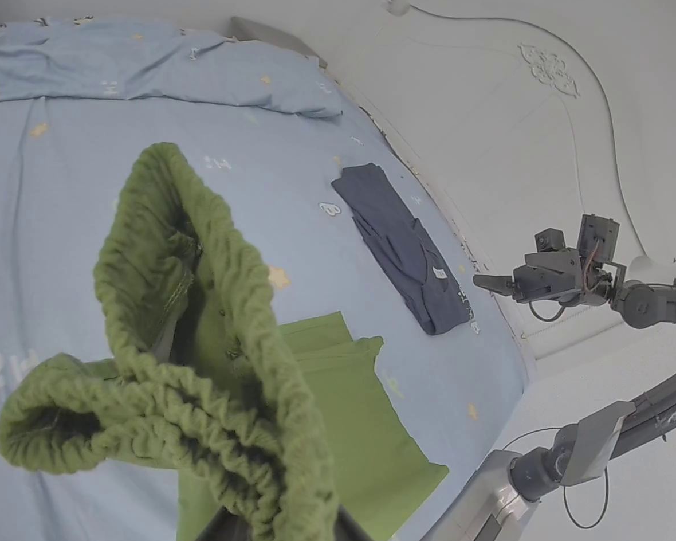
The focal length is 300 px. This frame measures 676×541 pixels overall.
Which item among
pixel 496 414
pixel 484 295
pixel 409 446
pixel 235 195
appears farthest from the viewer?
pixel 484 295

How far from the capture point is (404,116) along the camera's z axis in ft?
3.568

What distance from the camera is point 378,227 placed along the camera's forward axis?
2.145ft

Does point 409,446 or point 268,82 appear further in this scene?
point 268,82

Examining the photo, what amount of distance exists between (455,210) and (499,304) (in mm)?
330

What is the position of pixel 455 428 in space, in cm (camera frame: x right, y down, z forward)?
(21.9, 26.7, 46.9)

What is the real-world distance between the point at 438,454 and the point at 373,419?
159mm

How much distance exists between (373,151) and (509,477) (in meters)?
0.913

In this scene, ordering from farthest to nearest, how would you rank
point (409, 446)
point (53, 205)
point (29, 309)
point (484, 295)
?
point (484, 295) → point (409, 446) → point (53, 205) → point (29, 309)

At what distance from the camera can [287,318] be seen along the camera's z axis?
15.24 inches

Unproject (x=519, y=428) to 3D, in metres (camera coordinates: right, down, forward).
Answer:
(0.439, 0.337, 0.583)

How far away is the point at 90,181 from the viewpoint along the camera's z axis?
0.323 meters

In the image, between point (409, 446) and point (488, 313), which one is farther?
point (488, 313)

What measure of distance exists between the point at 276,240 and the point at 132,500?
388mm

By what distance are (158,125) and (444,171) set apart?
86.1 cm

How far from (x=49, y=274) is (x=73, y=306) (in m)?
0.051

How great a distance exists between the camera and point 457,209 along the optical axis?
3.252ft

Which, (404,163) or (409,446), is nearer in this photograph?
(409,446)

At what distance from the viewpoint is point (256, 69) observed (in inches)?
27.41

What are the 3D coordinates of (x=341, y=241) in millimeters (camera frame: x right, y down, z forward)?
(7, -54, 560)

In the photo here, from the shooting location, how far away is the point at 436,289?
2.101 feet

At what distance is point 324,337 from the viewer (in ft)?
1.304

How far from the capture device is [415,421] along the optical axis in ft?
1.379
